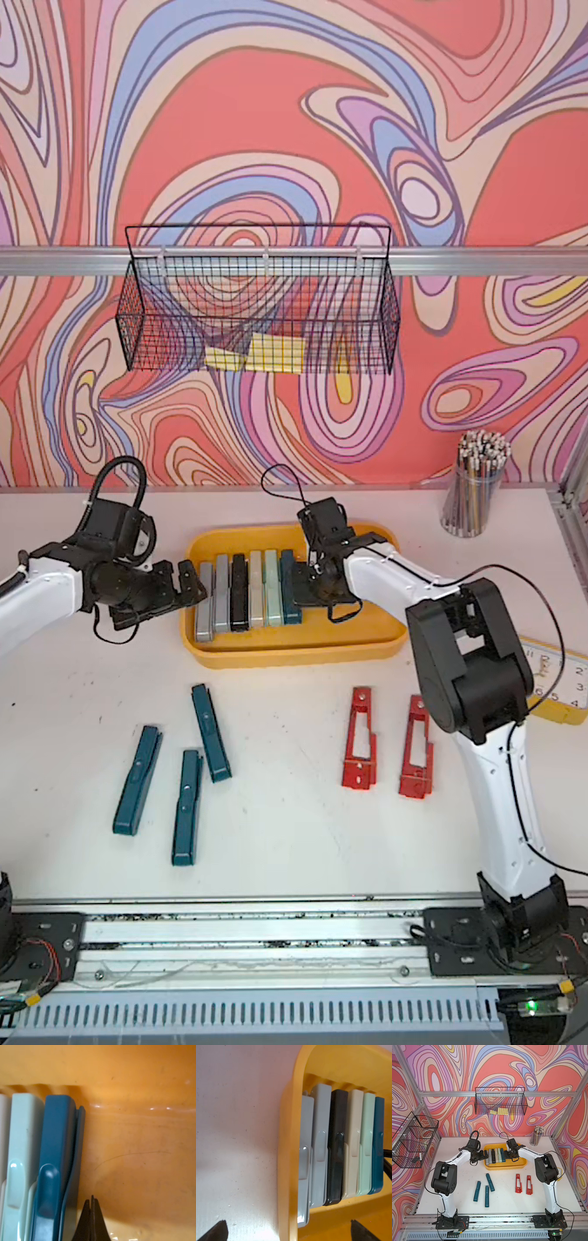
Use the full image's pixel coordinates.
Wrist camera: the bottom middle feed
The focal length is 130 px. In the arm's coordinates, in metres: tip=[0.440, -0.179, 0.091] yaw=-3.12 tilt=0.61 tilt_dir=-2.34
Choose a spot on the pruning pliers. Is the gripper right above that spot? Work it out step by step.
Pruning pliers: pixel (336, 1163)
Going straight down, the gripper lands at: (285, 1225)
Error right in the image ~ 0.089 m
Error up in the image ~ 0.038 m
Image right, in the arm's axes = (cos(yaw), sin(yaw)) = (cos(-3.12), sin(-3.12)) = (-1.000, -0.022)
Image up, in the arm's axes = (-sin(yaw), cos(yaw)) = (0.022, -1.000)
Move = error right * image right + error up * image up = 0.089 * (-1.000, -0.022) + 0.038 * (0.022, -1.000) = (-0.088, -0.040) m
Target = tip + move = (0.440, -0.179) + (-0.088, -0.040) = (0.352, -0.219) m
Length of the move = sqrt((-0.088)**2 + (-0.040)**2) = 0.097 m
Lined up (within 0.02 m)? 0.097 >= 0.02, so no
